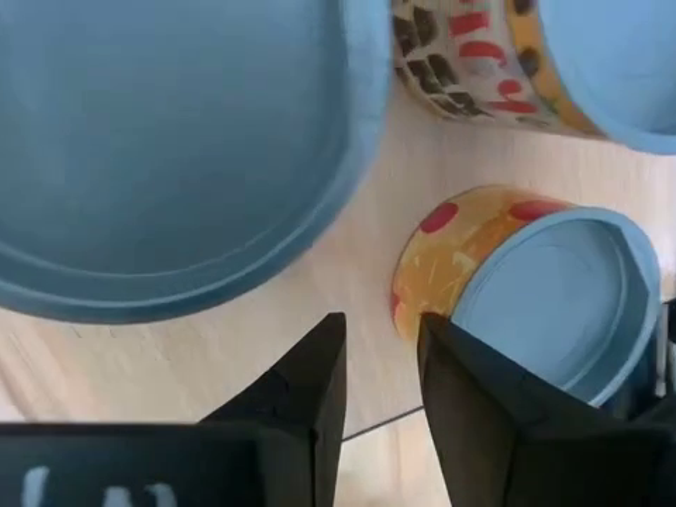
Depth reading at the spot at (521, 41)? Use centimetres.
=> About 6.9 cm
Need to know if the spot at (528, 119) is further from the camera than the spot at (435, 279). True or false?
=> False
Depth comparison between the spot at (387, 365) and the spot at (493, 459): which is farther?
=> The spot at (387, 365)
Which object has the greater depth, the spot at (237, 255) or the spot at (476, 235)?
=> The spot at (476, 235)
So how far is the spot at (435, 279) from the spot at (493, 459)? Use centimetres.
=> About 5.8 cm
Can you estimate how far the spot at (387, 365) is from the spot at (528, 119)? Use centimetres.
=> About 8.8 cm
